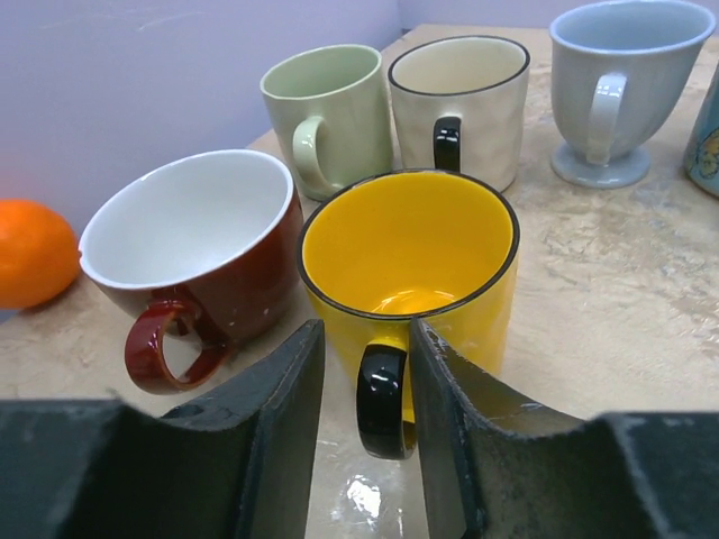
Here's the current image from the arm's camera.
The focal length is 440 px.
Input: Report the 3D vector pointing from the gripper's fingertips to the black handle. Axes: x right, y down, z forward. Units: m.
Output: (0.005, 0.021, -0.011)
